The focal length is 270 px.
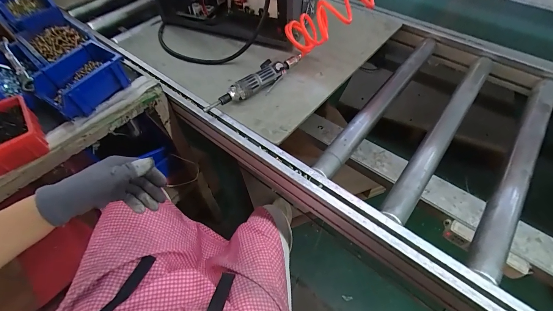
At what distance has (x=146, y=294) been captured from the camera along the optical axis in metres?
0.457

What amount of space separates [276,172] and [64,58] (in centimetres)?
53.5

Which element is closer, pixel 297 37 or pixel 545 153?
pixel 297 37

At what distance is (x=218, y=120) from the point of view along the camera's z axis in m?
0.592

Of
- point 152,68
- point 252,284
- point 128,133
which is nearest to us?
point 252,284

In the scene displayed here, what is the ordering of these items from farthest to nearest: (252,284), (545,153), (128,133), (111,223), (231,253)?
1. (545,153)
2. (128,133)
3. (231,253)
4. (111,223)
5. (252,284)

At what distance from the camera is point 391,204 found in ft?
1.552

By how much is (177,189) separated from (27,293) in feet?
1.460

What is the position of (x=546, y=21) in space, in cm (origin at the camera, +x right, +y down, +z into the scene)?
(113.7, -56.5, 112.2)

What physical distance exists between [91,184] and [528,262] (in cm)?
91.1

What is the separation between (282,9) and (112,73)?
44.5 centimetres

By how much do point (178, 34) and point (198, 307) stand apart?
73.6 centimetres

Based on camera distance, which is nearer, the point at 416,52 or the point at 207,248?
the point at 207,248

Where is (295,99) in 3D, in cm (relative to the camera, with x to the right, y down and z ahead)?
(4.4, -13.0, 61.4)

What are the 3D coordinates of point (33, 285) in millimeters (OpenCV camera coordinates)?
(-640, 343, 701)

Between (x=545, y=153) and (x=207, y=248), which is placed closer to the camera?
(x=207, y=248)

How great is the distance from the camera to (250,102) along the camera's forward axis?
2.012 ft

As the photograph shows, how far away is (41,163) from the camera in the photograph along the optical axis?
0.498 m

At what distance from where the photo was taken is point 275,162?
1.685ft

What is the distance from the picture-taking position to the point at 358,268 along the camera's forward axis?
110.1cm

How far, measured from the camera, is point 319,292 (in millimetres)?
1034

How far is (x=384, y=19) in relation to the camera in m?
0.786

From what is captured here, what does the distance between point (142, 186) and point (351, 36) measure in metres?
0.620
